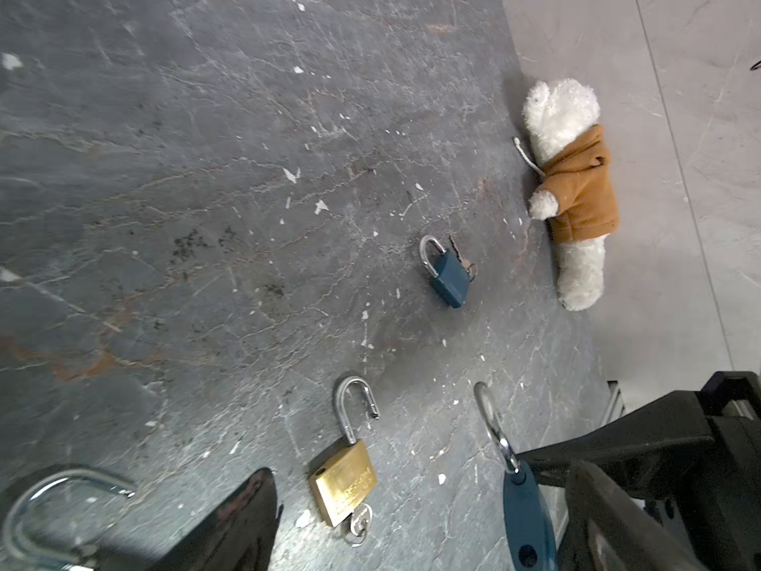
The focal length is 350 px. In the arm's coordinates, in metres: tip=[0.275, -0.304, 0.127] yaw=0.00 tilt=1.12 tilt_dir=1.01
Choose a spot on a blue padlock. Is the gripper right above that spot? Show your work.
Blue padlock: pixel (449, 269)
Going straight down, the gripper lands at: (246, 476)
Offset right in the picture ≈ 0.134 m
Offset up in the picture ≈ 0.143 m
Picture right, in the arm's axes = (cos(yaw), sin(yaw)) = (cos(0.00), sin(0.00)) = (1.000, 0.000)
Picture up, in the arm's axes = (-sin(yaw), cos(yaw)) = (0.000, 1.000)
Move = offset right · picture right + offset up · picture up = 0.134 · (1.000, 0.000) + 0.143 · (0.000, 1.000) = (0.134, 0.143) m
New position = tip + move = (0.275, -0.304) + (0.134, 0.143) = (0.409, -0.161) m
Length of the move = √(0.134² + 0.143²) = 0.196 m
Lined up (within 0.02 m)? 0.196 ≥ 0.02, so no
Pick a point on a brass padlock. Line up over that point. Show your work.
Brass padlock: pixel (343, 482)
Going straight down, the gripper lands at: (246, 476)
Offset right in the picture ≈ 0.048 m
Offset up in the picture ≈ -0.005 m
Picture right, in the arm's axes = (cos(yaw), sin(yaw)) = (cos(0.00), sin(0.00)) = (1.000, 0.000)
Picture up, in the arm's axes = (-sin(yaw), cos(yaw)) = (0.000, 1.000)
Move = offset right · picture right + offset up · picture up = 0.048 · (1.000, 0.000) + (-0.005) · (0.000, 1.000) = (0.048, -0.005) m
New position = tip + move = (0.275, -0.304) + (0.048, -0.005) = (0.323, -0.309) m
Length of the move = √(0.048² + (-0.005)²) = 0.048 m
Lined up to begin with (within 0.02 m)? 0.048 ≥ 0.02, so no
